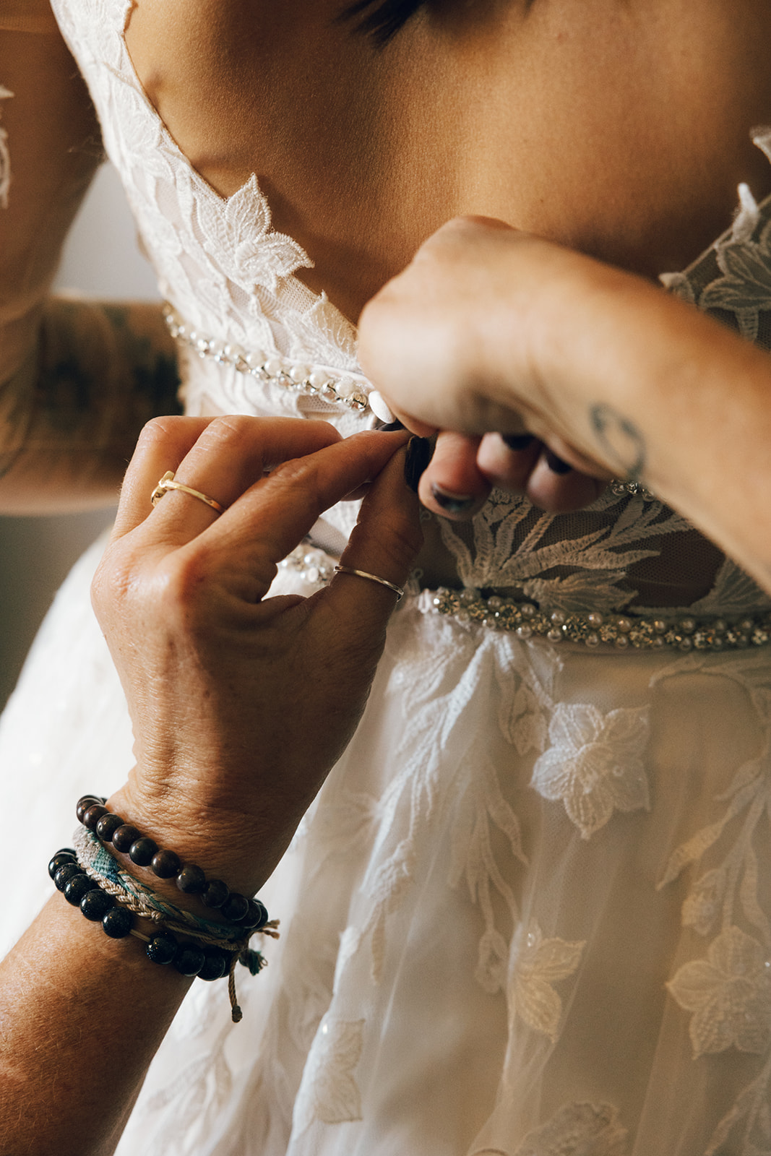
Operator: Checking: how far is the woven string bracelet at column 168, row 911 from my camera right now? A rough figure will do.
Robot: The depth of the woven string bracelet at column 168, row 911 is 12 in.
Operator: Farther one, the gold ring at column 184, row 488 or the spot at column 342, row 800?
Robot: Seen from the camera, of the gold ring at column 184, row 488 and the spot at column 342, row 800 the further one is the spot at column 342, row 800.
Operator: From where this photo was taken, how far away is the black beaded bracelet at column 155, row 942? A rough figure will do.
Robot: The distance between the lens and the black beaded bracelet at column 155, row 942 is 12 in.
